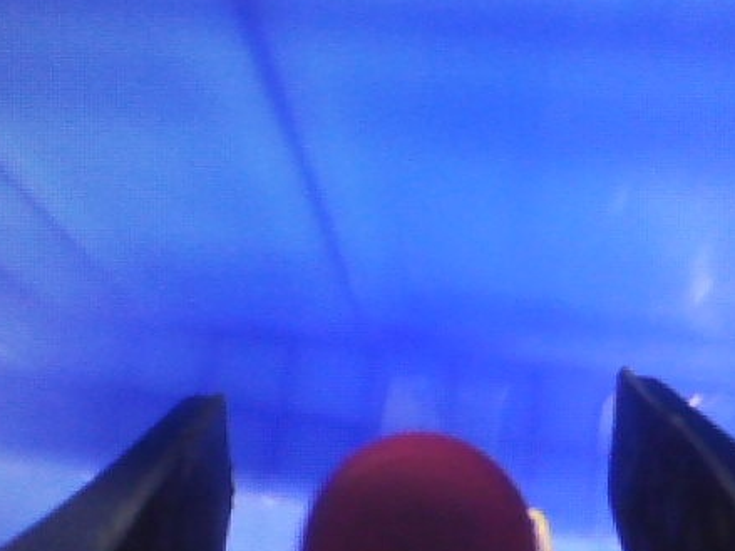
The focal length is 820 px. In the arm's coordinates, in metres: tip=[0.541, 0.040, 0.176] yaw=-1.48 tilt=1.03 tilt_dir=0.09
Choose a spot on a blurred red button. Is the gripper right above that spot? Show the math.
Blurred red button: at (412, 540)
Where the gripper would land: (425, 526)
Offset right in the picture ≈ -0.002 m
Offset up in the picture ≈ -0.003 m
Picture right, in the arm's axes = (cos(yaw), sin(yaw)) = (cos(-1.48), sin(-1.48)) = (0.091, -0.996)
Picture up, in the arm's axes = (-sin(yaw), cos(yaw)) = (0.996, 0.091)
Move = offset right × picture right + offset up × picture up = -0.002 × (0.091, -0.996) + (-0.003) × (0.996, 0.091) = (-0.003, 0.002) m
Goal = tip + move = (0.541, 0.040) + (-0.003, 0.002) = (0.538, 0.042) m
Distance to move = √((-0.003)² + 0.002²) = 0.004 m
Lined up (within 0.02 m)? 0.004 < 0.02, so yes
